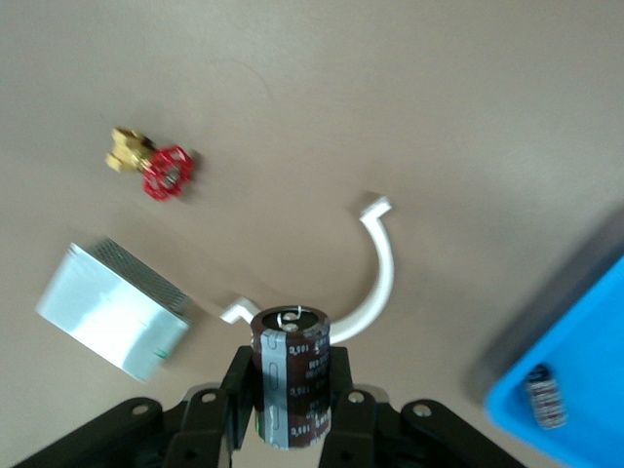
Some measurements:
Operator: how long is the dark brown capacitor actually, not in the image
Give it in m. Number only.
Robot: 0.050
Operator: How far is it from the valve located at (x=157, y=169) over to the box located at (x=112, y=325), in m? Number only.
Robot: 0.175
Operator: I'm wondering whether the dark brown capacitor is less wide than 0.013 m. Answer yes or no.
Robot: No
Operator: Where along the depth axis is the valve, counting from the camera, in m? Number only.
Robot: 0.316
Operator: Seen from the camera, which is farther off, the dark brown capacitor or the box?
Robot: box
